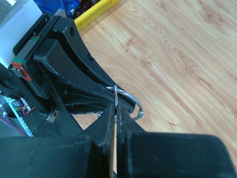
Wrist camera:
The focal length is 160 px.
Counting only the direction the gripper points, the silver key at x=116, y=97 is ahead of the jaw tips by 18 millimeters.
